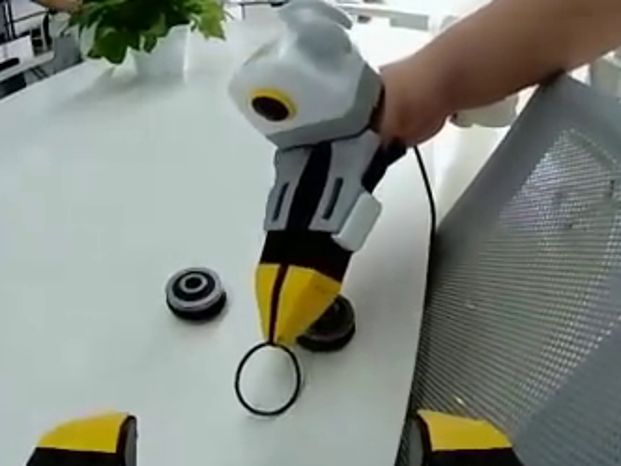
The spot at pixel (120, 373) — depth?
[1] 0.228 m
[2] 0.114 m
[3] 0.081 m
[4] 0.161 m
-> 1
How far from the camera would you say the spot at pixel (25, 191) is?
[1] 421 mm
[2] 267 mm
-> 1
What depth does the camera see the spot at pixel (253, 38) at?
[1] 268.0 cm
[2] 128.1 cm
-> 2
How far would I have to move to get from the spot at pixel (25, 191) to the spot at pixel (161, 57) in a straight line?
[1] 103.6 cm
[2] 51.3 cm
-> 2
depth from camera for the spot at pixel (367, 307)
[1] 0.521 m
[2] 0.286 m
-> 2
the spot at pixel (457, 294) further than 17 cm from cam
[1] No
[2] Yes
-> 2
